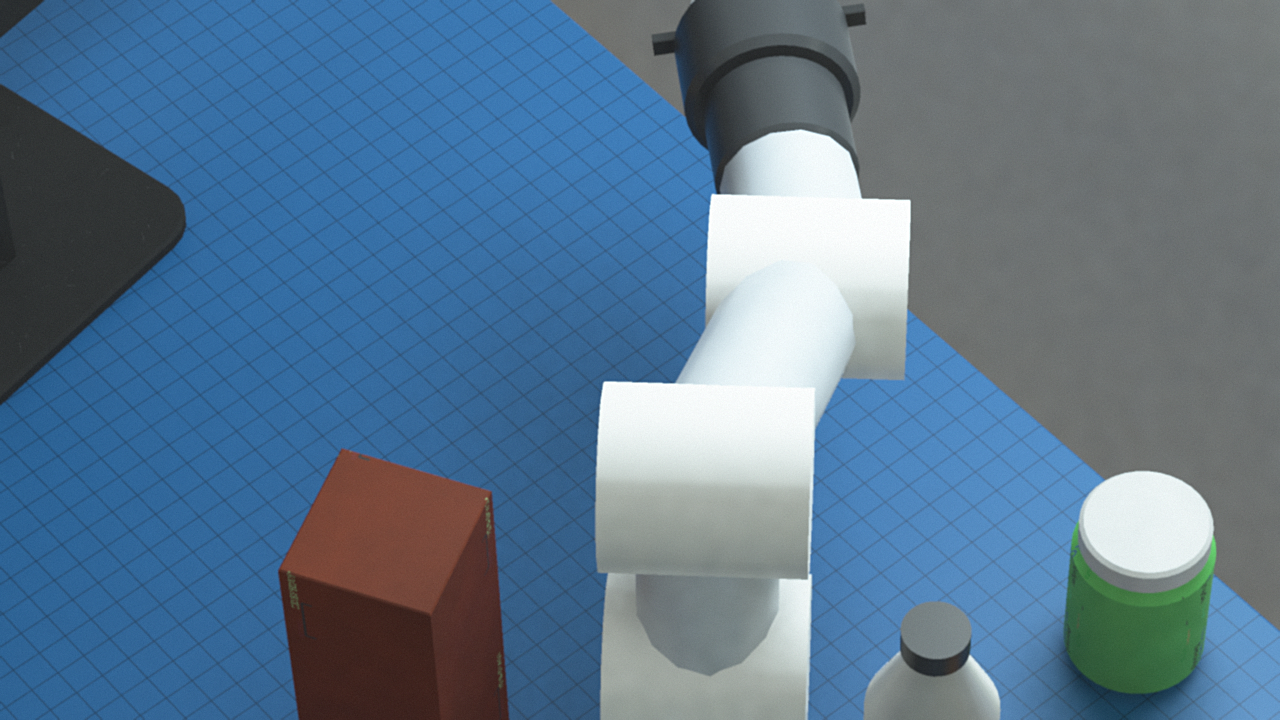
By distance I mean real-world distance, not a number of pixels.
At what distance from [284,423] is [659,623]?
370 mm

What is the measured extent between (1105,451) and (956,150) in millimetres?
223

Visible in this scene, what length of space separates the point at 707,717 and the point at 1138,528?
24.6 centimetres

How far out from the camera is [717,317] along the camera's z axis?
1.97 metres

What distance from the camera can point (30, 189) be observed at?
232.5cm

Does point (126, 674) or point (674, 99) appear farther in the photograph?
point (674, 99)

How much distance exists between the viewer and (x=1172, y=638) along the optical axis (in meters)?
2.09

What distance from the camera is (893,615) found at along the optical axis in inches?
85.01

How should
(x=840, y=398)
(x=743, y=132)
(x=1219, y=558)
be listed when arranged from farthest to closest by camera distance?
(x=1219, y=558), (x=840, y=398), (x=743, y=132)

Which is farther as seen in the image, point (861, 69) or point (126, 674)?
point (861, 69)

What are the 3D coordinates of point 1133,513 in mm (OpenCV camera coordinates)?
(225, 70, 2075)

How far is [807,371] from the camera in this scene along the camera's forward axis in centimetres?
193.5

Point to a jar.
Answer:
[1139, 583]

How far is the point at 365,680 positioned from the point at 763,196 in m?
0.28

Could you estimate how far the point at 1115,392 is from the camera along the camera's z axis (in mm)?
2882

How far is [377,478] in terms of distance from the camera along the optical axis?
77.70 inches

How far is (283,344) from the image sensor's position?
227.1 centimetres

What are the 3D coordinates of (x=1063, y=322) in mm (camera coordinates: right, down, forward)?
(268, -24, 2887)
